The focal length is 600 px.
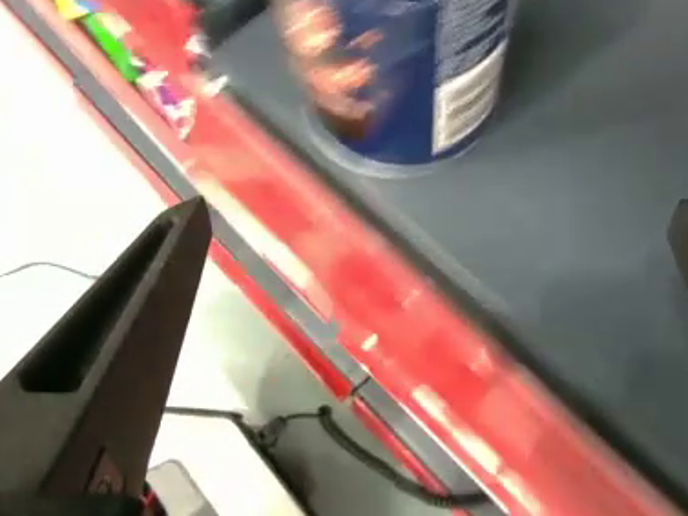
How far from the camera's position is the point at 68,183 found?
1.173 meters

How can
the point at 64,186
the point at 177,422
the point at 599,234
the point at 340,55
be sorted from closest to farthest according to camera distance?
1. the point at 340,55
2. the point at 599,234
3. the point at 177,422
4. the point at 64,186

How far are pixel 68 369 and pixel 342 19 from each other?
0.089m

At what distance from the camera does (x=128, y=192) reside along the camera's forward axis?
1148mm

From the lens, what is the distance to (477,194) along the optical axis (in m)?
0.187

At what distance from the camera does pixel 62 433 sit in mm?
75

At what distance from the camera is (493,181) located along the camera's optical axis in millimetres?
189

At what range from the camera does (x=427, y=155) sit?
7.17 inches

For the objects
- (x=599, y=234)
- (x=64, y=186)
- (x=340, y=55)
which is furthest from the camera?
(x=64, y=186)

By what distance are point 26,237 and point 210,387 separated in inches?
17.65

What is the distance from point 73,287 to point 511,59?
106.7 centimetres

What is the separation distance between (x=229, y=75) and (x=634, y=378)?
6.50 inches

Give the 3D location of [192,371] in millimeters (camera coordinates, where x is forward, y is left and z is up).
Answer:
(1083, 260, -196)

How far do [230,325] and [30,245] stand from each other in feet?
1.326

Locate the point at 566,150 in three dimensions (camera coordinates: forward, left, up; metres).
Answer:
(0.191, -0.073, 0.035)

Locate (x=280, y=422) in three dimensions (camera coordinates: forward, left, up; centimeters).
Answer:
(94.2, 9.4, -25.1)

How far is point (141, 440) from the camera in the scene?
9.5 centimetres

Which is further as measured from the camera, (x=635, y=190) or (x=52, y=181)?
(x=52, y=181)

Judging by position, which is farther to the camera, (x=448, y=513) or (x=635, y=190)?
(x=448, y=513)

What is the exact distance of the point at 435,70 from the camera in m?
0.144

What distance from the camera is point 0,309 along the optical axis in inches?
44.24

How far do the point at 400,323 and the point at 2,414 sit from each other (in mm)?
126

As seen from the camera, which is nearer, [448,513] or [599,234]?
[599,234]
